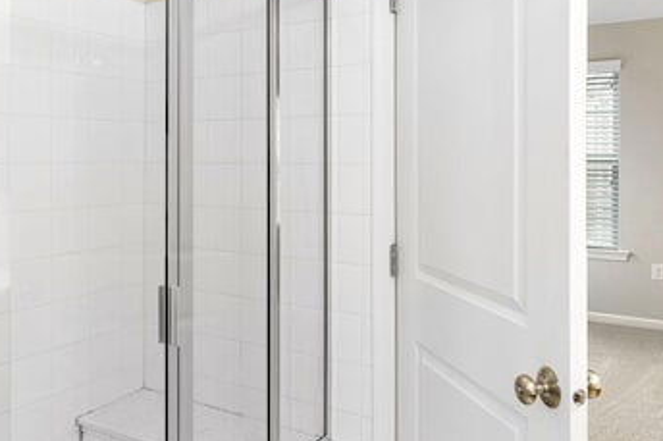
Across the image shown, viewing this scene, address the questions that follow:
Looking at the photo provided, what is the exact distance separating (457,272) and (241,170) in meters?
0.66

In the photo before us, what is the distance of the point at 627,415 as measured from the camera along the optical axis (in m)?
3.71

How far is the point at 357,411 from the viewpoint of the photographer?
2.12 metres

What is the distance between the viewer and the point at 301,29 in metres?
2.09

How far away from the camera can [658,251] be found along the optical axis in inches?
213

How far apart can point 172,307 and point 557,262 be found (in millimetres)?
878

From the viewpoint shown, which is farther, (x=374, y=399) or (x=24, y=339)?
(x=374, y=399)

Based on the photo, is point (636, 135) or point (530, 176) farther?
point (636, 135)

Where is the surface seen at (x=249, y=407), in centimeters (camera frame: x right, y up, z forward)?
(-23, -53, 188)

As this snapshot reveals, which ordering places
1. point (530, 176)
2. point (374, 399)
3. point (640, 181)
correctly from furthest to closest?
point (640, 181) > point (374, 399) > point (530, 176)

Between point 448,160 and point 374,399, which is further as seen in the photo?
point 374,399

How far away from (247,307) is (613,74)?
4680 mm

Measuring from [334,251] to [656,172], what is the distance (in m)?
4.12

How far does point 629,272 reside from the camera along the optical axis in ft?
18.2

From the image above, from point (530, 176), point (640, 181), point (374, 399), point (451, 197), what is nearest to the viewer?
point (530, 176)

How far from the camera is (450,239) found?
1718mm

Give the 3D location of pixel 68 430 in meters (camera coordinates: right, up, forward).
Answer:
(-0.64, -0.51, 1.58)

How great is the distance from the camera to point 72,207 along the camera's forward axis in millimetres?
1547

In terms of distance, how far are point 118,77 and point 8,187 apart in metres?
0.37

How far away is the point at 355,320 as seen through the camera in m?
2.12

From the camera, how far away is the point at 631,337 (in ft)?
17.2

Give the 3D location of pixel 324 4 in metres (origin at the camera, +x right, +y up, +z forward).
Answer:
(-0.02, 0.68, 2.18)

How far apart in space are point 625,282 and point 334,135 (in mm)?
4251
